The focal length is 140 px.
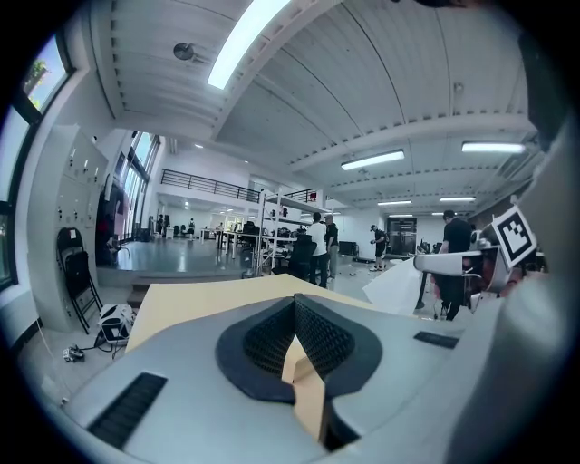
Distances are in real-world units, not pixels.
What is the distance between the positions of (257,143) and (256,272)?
2.505 m

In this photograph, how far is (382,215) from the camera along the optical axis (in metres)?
4.788

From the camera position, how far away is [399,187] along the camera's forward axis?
11.142ft

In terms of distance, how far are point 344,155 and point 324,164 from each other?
572 mm

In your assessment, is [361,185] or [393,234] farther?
[393,234]

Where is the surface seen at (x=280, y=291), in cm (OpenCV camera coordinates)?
(-6.0, 36.3, 79.4)

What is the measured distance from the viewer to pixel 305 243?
2.460 metres

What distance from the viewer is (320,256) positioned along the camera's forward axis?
2.657 meters

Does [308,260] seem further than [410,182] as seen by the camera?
No

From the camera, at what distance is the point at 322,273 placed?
8.669ft

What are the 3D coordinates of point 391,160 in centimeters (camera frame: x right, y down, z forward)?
(211.2, -148.5, 227.2)

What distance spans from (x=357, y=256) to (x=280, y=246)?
3721 millimetres

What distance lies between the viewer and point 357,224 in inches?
198.33

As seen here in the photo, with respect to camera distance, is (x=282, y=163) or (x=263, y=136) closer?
(x=263, y=136)

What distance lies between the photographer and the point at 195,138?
1.678 metres

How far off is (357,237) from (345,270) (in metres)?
1.663

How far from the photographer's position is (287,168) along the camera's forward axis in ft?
10.024

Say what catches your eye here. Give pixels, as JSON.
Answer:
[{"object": "tissue", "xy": [396, 288]}]
